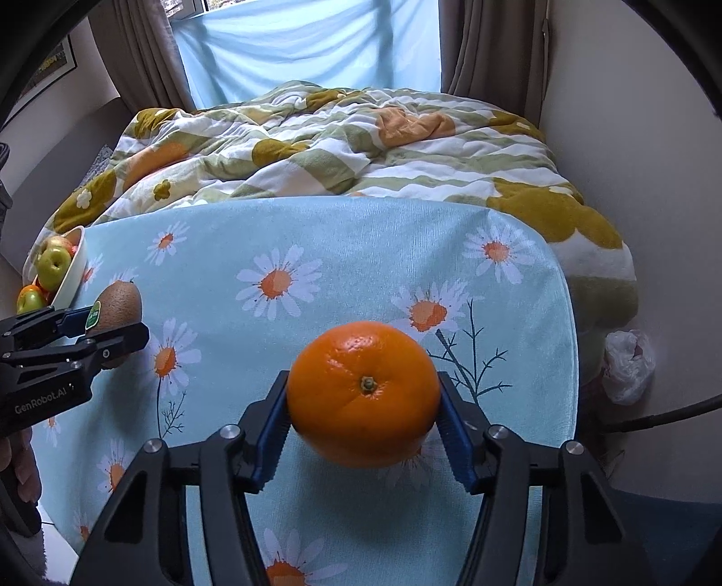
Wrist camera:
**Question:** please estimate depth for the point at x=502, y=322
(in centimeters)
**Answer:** approximately 15.0 centimeters

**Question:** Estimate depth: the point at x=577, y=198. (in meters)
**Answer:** approximately 0.337 meters

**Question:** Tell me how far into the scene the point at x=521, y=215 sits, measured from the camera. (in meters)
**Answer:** approximately 0.333 meters

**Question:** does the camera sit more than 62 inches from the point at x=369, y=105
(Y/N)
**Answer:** N

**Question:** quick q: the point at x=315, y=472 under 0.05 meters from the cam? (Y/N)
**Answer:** N

